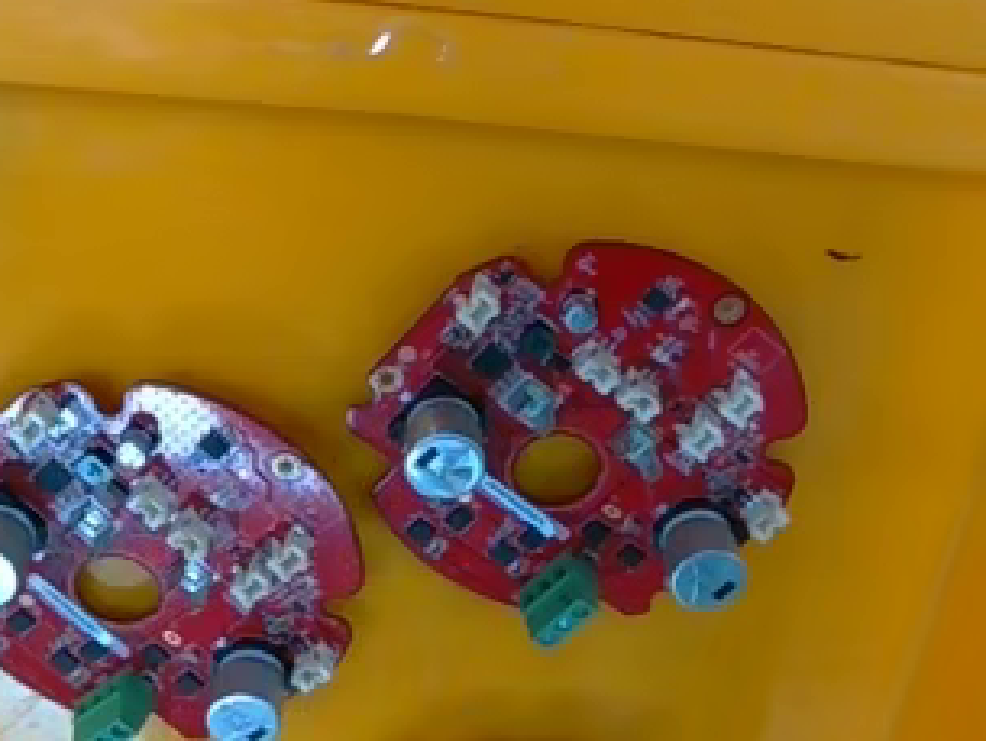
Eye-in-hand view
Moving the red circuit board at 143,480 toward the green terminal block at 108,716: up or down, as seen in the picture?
down
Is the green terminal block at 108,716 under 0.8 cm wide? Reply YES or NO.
NO.
